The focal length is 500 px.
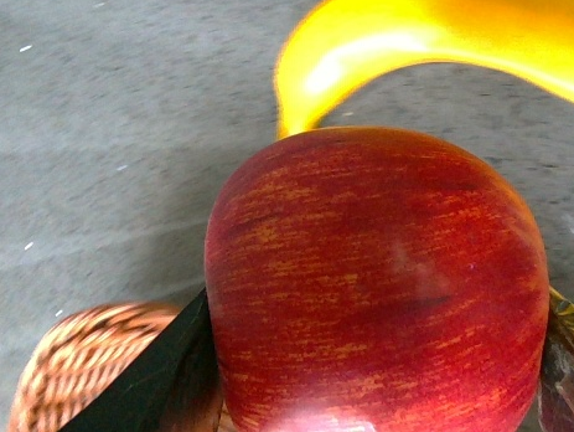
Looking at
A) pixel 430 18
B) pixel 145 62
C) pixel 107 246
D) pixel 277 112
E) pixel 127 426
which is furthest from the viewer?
pixel 107 246

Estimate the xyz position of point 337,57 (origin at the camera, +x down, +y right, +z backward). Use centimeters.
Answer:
(-6.9, 2.2, -21.3)

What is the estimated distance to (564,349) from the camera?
8.5 centimetres

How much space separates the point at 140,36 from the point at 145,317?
187 millimetres

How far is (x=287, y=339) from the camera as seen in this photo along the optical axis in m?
0.07

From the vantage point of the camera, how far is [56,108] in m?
0.38

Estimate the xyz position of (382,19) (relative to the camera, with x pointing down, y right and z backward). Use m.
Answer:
(-0.080, 0.039, -0.195)

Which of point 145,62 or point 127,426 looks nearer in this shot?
point 127,426

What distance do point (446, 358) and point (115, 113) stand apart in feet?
1.05

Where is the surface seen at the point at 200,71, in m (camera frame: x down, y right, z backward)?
(-0.087, -0.052, -0.299)

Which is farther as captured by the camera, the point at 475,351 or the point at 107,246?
the point at 107,246

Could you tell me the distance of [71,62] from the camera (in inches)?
14.47

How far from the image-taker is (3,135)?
42.6 centimetres

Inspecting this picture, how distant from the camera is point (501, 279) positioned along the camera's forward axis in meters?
0.07

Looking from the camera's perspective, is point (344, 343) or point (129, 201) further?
point (129, 201)

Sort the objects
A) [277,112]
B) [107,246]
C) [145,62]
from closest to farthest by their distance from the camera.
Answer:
[277,112], [145,62], [107,246]

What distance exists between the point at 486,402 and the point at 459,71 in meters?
0.17

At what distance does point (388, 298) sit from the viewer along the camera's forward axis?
2.76 inches

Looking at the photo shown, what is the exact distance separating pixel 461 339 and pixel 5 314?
0.46m

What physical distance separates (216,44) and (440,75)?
0.452 feet

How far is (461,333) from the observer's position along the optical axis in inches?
2.77

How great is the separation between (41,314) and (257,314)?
391 mm

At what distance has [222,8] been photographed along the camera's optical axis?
0.28m
